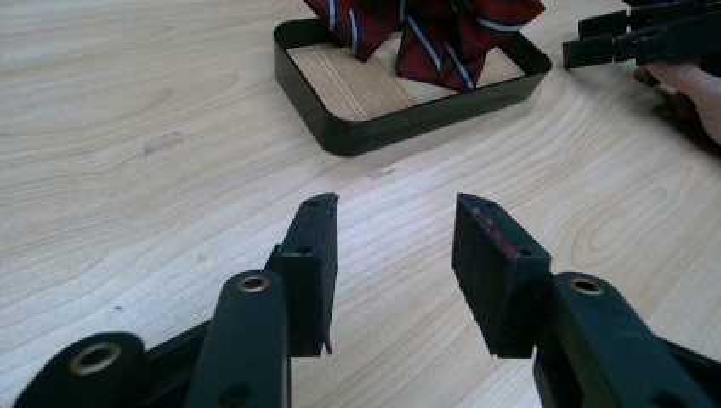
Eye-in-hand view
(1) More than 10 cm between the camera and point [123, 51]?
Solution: Yep.
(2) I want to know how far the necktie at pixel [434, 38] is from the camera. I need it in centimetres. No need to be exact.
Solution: Roughly 26 cm from the viewpoint.
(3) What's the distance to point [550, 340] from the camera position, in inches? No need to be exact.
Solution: About 3 in from the camera.
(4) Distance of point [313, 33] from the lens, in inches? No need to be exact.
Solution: 10 in or so.
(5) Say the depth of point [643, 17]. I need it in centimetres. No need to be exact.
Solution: About 34 cm.
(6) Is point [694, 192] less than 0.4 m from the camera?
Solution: Yep.
